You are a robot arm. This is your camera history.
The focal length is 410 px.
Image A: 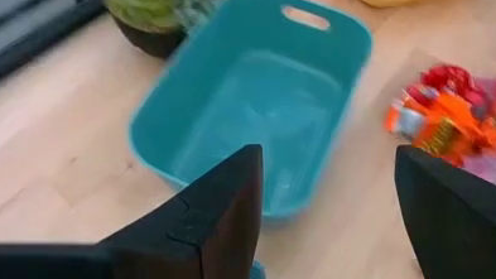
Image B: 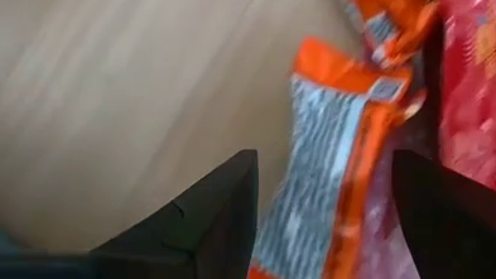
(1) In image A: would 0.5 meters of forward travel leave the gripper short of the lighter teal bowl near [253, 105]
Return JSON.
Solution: {"answer": false}
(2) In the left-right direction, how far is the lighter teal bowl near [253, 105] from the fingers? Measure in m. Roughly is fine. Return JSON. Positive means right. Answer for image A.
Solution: {"right_m": -0.05}
